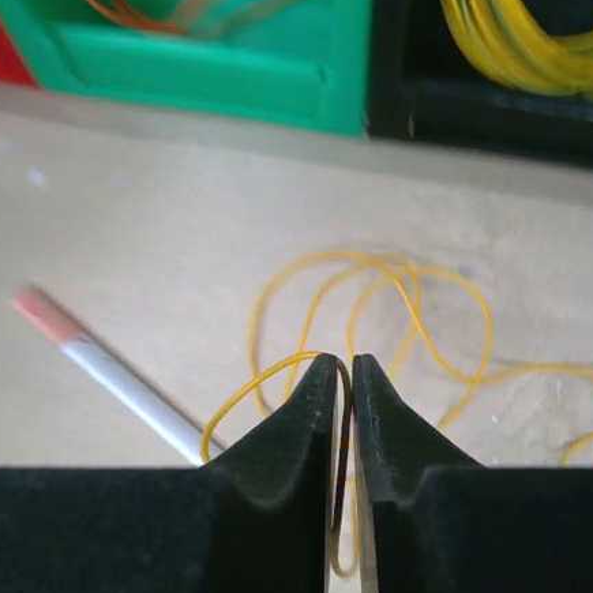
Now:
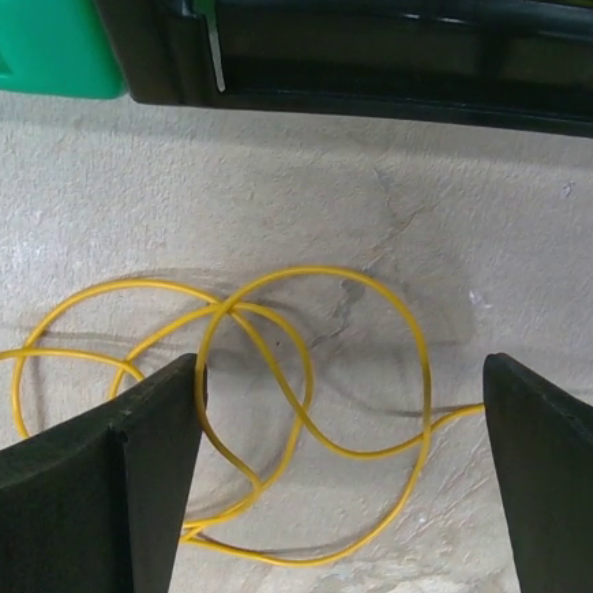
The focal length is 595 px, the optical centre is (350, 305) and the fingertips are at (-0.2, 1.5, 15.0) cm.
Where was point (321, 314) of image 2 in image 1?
[443, 288]
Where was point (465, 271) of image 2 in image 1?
[535, 270]
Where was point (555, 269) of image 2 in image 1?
out of view
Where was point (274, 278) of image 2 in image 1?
[417, 264]
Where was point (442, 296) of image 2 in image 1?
[519, 285]
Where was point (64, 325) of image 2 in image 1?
[290, 282]
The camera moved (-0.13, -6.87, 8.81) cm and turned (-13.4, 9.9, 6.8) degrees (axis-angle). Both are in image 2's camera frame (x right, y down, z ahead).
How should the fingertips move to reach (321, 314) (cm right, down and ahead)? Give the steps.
Same point in image 1: (443, 288)
Lens distortion: small
Without the rotation = (443, 288) rotated by (13.4, -9.9, -6.8) degrees = (330, 141)
Parallax in y = 141 - 314 = -173 px
Pixels from centre = 141 - 305 = -164 px
Depth = (focal length * move down - pixels from centre * move ahead) / parallax = (595 * (-6.87) - (-164) * 8.81) / (-173) = (-4087.65 - (-1444.84)) / (-173) = -2642.81 / (-173) = 15.3 cm
Right of the camera = (x - centre x) * depth / focal length = (321 - 350) * 15.3 / 595 = -0.7 cm
Down from the camera = (y - centre y) * depth / focal length = (314 - 305) * 15.3 / 595 = 0.2 cm
Offset = (right, down, depth) - fingertips = (-0.7, 0.2, 15.3) - (-0.2, 1.5, 15.0) = (-0.5, -1.3, 0.3) cm
If I closed now, would that point be between the fingertips? maybe
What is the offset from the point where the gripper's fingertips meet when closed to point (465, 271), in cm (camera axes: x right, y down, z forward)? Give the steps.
Same point in image 1: (535, 270)
Lens distortion: small
Without the rotation = (535, 270) rotated by (13.4, -9.9, -6.8) degrees = (419, 114)
Parallax in y = 114 - 271 = -157 px
Pixels from centre = 114 - 305 = -191 px
Depth = (focal length * move down - pixels from centre * move ahead) / parallax = (595 * (-6.87) - (-191) * 8.81) / (-157) = (-4087.65 - (-1682.71)) / (-157) = -2404.94 / (-157) = 15.3 cm
Right of the camera = (x - centre x) * depth / focal length = (465 - 350) * 15.3 / 595 = 3.0 cm
Down from the camera = (y - centre y) * depth / focal length = (271 - 305) * 15.3 / 595 = -0.9 cm
Offset = (right, down, depth) - fingertips = (3.0, -0.9, 15.3) - (-0.2, 1.5, 15.0) = (3.2, -2.4, 0.3) cm
If I closed now, would that point be between the fingertips? no
